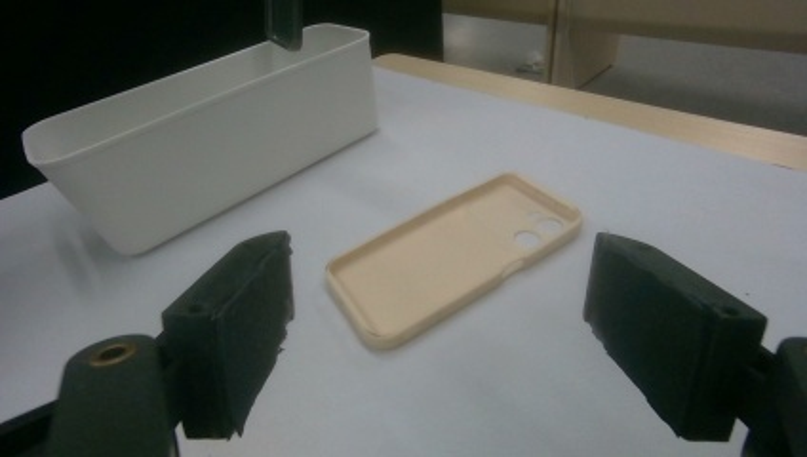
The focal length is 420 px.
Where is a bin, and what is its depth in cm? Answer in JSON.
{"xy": [210, 134], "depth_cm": 31.5}
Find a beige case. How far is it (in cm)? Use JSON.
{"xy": [457, 258], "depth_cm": 27.8}
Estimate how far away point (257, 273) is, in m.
0.075
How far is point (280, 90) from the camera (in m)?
0.337
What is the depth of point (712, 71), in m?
1.891
